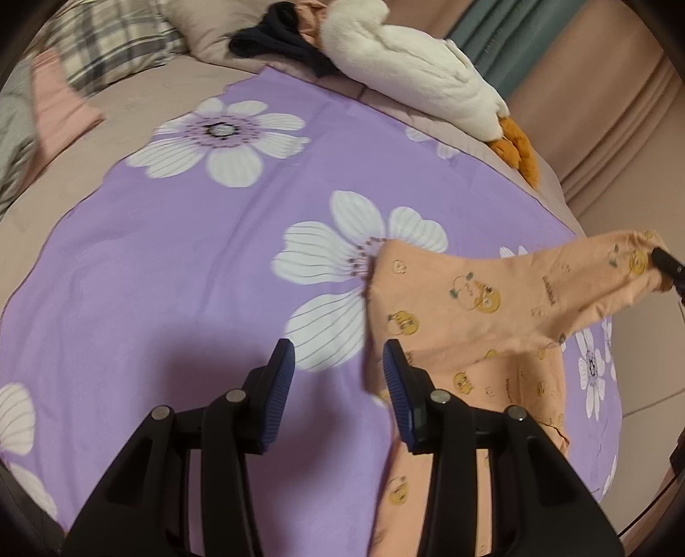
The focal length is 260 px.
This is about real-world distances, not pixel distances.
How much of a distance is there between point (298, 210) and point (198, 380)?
188 mm

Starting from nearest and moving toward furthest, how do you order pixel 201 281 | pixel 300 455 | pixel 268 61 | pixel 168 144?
pixel 300 455 < pixel 201 281 < pixel 168 144 < pixel 268 61

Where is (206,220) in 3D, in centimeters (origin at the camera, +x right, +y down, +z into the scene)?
(-12.5, -5.5, 21.4)

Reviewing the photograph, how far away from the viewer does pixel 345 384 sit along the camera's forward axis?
0.625ft

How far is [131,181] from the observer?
0.643 feet

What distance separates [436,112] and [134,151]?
0.55 metres

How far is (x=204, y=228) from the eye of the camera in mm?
209

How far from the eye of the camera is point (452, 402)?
0.239 ft

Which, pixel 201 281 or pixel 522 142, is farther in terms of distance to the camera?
pixel 522 142

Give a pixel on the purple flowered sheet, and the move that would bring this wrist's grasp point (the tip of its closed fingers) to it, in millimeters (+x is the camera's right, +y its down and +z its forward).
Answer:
(180,265), offset (-131, -47, 52)

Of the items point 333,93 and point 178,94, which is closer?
point 178,94

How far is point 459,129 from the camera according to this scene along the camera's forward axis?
0.51 metres

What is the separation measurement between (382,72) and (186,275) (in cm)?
47.5

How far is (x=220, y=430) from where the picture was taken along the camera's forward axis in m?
0.06

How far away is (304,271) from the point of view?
0.23m

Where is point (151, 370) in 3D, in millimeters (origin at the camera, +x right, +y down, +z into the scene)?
(-130, 61, 136)

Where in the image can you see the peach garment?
[466, 326]

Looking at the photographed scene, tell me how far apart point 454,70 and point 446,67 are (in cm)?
2.0

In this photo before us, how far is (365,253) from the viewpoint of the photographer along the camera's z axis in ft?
0.89
